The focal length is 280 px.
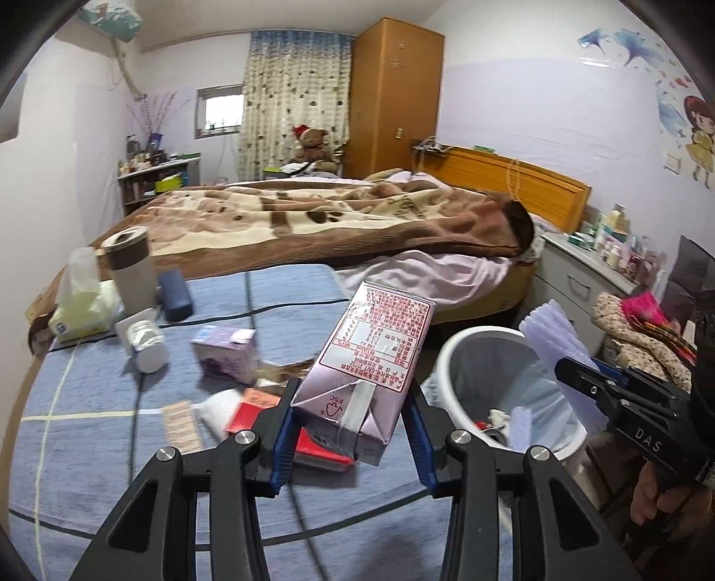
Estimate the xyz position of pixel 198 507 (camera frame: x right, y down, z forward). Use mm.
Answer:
(-134, 166, 163)

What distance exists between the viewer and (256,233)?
31.46 inches

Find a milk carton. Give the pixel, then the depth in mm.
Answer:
(371,353), 107 mm

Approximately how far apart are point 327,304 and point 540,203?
1.290 m

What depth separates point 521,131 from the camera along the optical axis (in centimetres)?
113.0

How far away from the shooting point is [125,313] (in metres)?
0.356

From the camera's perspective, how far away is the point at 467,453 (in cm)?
6.7

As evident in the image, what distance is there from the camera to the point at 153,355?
10.49 inches

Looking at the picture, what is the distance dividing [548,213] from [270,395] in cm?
142.2

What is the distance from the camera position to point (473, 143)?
5.000 ft

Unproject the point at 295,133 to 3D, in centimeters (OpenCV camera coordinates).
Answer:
(-56.9, -172.8, 219.5)

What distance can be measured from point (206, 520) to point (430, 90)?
8.499ft

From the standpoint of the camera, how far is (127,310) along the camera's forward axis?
0.346 m

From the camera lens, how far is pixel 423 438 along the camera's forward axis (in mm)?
79

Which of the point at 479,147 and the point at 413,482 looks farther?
the point at 479,147

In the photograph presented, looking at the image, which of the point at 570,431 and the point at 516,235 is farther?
the point at 516,235

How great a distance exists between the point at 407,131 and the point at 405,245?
1.680 metres

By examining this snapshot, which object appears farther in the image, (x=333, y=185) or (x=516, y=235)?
(x=333, y=185)
